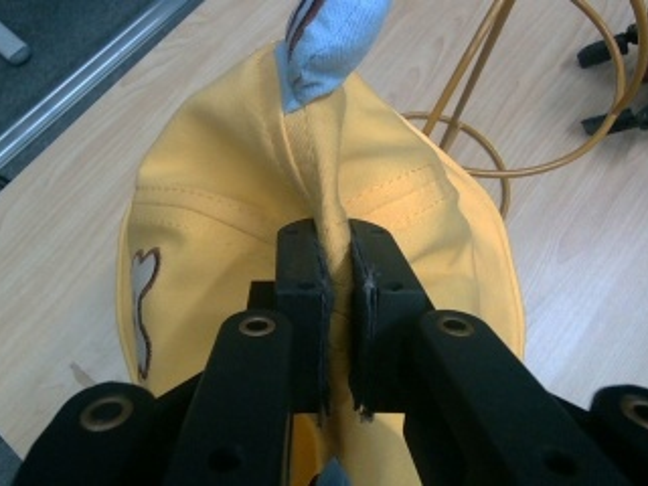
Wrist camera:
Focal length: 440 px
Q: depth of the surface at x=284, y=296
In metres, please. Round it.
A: I'd say 0.08 m.
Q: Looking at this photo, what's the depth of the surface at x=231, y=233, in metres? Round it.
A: About 0.14 m.
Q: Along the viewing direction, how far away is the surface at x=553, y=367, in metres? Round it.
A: I'd say 0.39 m.
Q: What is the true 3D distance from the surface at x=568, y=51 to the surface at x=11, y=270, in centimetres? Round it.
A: About 62 cm, straight-line.
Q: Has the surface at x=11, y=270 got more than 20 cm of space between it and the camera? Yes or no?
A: yes
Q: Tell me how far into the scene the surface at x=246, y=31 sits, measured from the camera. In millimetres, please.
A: Maybe 494 mm.
